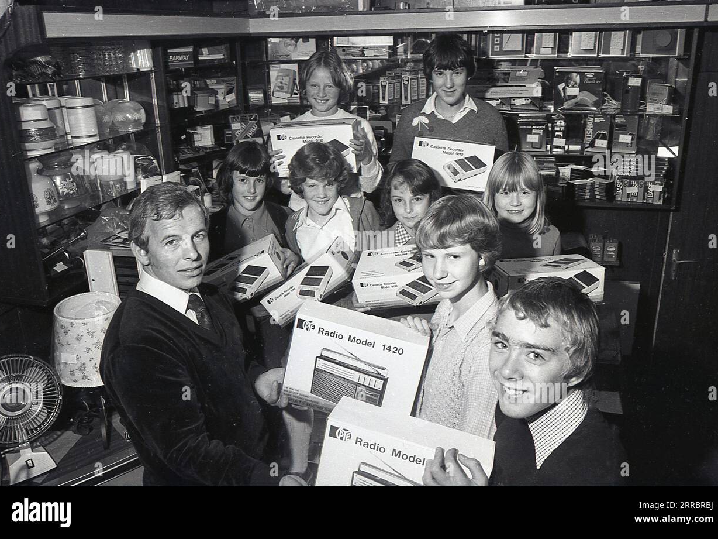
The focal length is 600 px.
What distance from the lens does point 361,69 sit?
14.5ft

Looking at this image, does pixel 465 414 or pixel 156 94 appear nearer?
pixel 465 414

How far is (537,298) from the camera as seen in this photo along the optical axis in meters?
1.43

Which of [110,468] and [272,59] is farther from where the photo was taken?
[272,59]

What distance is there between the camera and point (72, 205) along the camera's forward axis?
3.13 meters

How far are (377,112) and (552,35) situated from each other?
1.30m

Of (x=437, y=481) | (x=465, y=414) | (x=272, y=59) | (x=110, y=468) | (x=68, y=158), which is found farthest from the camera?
(x=272, y=59)

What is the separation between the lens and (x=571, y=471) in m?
1.35

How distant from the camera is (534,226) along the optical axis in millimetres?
2855

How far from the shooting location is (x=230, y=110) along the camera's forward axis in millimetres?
4627

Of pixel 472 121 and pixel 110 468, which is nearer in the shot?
pixel 110 468

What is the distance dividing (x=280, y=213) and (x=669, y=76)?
8.93ft

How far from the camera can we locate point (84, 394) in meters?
2.75

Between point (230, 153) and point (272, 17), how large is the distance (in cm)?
150

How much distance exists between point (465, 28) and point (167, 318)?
2934 millimetres

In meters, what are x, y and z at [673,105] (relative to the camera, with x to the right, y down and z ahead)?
(2.06, -1.08, 3.92)

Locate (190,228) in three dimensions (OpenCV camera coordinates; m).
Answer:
(-0.49, -0.12, 1.74)

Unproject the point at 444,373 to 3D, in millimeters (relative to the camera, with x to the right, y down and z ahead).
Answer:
(255, 308, 1786)

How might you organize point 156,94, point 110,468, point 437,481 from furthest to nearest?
point 156,94
point 110,468
point 437,481

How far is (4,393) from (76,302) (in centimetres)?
49

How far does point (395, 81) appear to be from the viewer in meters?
4.37

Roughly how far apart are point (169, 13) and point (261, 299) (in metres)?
1.92

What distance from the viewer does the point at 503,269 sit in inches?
96.3
